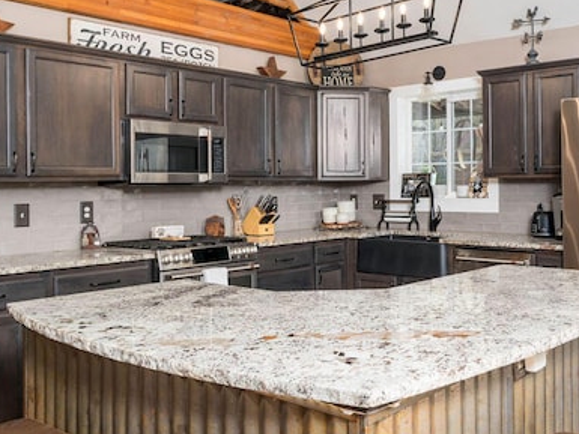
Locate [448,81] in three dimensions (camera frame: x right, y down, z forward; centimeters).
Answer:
(136, -116, 537)

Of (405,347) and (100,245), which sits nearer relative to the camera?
(405,347)

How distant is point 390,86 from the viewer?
5869 millimetres

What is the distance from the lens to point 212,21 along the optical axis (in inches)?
201

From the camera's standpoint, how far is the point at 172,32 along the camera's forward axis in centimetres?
490

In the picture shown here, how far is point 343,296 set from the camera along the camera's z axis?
2.17 metres

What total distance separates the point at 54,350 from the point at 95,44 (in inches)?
112

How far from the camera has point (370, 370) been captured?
1316mm

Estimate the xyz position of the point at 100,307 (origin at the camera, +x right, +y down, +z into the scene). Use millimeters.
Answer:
(-590, 281, 2131)

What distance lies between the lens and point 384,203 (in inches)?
233

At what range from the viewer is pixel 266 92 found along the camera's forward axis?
5.10 meters

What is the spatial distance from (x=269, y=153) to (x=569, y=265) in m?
2.42

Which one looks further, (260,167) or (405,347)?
(260,167)

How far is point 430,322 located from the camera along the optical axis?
5.71 feet

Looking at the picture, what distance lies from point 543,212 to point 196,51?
9.59 feet

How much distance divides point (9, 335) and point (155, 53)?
230 centimetres

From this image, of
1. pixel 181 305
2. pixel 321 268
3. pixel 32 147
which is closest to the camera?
pixel 181 305

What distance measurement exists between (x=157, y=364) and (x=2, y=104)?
2.71 meters

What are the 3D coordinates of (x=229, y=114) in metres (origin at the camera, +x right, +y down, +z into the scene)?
(-0.44, -0.76, 4.85)

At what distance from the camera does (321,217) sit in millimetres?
6021

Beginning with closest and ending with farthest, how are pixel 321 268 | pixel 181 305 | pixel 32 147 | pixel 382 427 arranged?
pixel 382 427
pixel 181 305
pixel 32 147
pixel 321 268

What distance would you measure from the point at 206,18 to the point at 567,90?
9.12 feet
